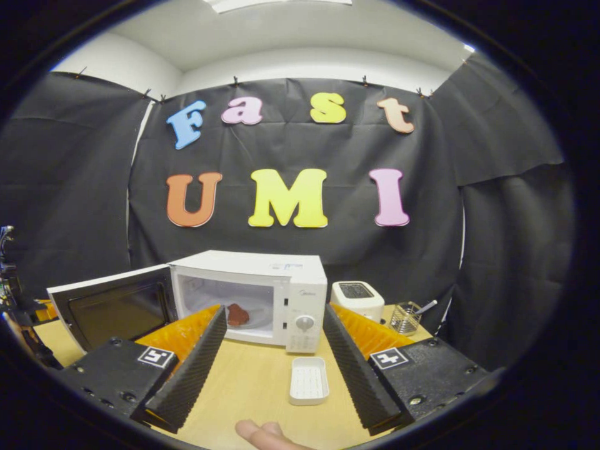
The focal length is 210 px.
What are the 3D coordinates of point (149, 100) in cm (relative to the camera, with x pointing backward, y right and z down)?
(-75.0, -90.7, -93.6)

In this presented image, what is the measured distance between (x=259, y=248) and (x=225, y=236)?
173 mm

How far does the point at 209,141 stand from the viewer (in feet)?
2.925

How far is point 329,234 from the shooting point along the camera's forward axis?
0.867m

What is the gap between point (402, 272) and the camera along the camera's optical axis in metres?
0.824

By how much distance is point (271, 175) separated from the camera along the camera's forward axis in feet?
2.977

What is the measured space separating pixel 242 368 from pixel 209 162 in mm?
987

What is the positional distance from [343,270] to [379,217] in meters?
0.309

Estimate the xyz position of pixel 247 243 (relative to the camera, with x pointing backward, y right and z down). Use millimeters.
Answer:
(-882, -239, 96)

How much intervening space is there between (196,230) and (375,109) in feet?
3.960

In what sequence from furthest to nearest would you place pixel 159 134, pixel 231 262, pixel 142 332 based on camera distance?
pixel 159 134
pixel 231 262
pixel 142 332

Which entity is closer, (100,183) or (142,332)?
(142,332)

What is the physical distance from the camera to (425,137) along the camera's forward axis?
82.9 centimetres

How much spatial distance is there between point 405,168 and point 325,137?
426 millimetres

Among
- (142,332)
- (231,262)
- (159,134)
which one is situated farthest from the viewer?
(159,134)

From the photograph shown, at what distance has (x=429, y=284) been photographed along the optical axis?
80.3 cm

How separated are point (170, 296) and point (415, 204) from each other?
1.036 m

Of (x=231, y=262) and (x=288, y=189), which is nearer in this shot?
(x=231, y=262)

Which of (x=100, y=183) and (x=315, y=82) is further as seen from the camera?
(x=315, y=82)

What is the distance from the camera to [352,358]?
0.077 meters

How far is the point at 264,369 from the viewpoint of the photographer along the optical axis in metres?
0.345

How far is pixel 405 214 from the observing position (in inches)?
32.75

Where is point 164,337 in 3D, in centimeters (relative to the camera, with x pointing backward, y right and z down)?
(-7.5, -7.2, 7.2)
